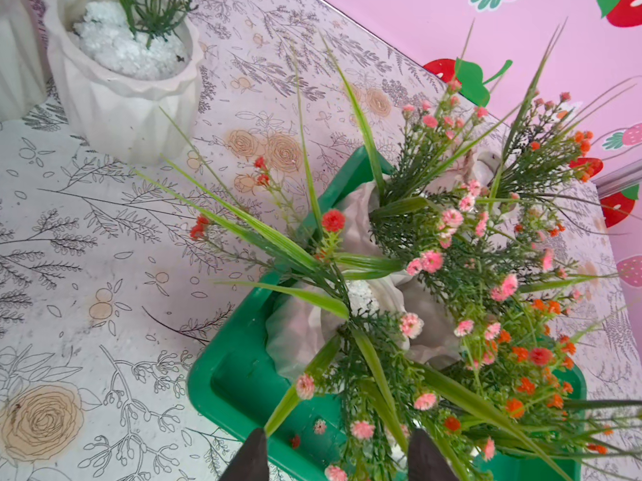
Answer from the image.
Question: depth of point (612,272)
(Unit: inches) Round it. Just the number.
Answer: 24

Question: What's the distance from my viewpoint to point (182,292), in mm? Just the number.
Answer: 252

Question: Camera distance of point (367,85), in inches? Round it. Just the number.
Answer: 17

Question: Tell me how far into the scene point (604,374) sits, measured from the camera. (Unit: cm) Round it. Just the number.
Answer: 48

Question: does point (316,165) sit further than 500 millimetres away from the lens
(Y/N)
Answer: N.

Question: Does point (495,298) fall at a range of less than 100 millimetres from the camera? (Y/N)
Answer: N.

